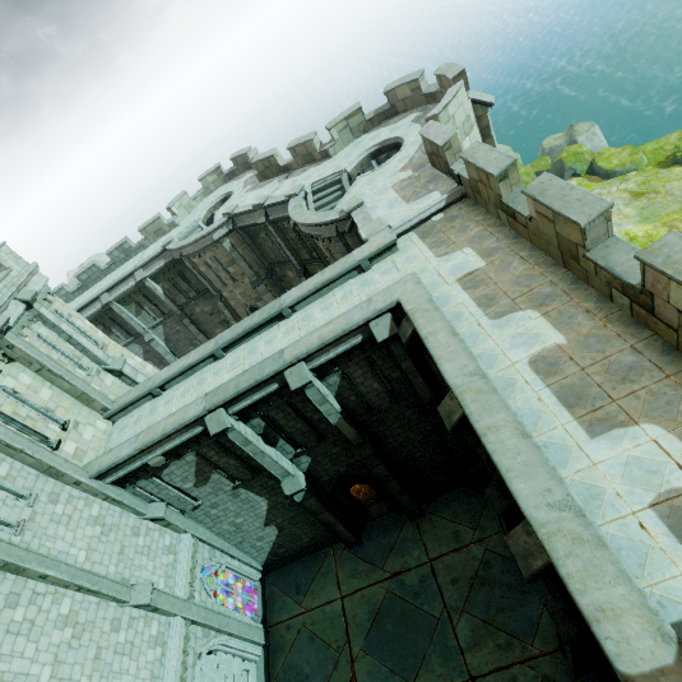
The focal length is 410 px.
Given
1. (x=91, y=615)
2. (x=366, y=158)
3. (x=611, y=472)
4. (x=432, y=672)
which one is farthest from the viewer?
(x=366, y=158)

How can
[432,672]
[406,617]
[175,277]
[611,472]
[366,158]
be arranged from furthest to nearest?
1. [175,277]
2. [366,158]
3. [406,617]
4. [432,672]
5. [611,472]

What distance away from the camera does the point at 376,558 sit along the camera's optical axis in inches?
694

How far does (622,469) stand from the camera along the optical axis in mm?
6821

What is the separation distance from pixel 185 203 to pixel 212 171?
136 inches

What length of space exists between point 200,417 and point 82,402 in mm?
6489

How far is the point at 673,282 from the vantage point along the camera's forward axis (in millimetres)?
6899

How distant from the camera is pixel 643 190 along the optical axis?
2393 cm

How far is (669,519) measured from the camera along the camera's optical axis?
240 inches

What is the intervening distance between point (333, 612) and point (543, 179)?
17.7m

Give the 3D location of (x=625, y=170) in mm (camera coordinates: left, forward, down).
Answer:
(-16851, 25603, -10096)

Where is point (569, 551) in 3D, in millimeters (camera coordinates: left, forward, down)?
(-3300, 5881, 3062)

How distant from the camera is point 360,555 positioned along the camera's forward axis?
59.4ft

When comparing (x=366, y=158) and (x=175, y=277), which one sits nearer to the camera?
(x=366, y=158)

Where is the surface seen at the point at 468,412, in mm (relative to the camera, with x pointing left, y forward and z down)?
(-2554, 8266, 1455)

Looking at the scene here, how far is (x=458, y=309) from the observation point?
1134 cm

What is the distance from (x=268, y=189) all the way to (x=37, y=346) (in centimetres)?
1706

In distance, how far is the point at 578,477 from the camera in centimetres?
704

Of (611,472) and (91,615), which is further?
(91,615)

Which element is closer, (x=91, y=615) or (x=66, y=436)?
(x=91, y=615)

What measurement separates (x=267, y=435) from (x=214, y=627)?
7.94 metres

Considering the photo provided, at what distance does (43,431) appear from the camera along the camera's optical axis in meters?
14.0

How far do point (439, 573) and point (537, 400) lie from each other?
36.8ft
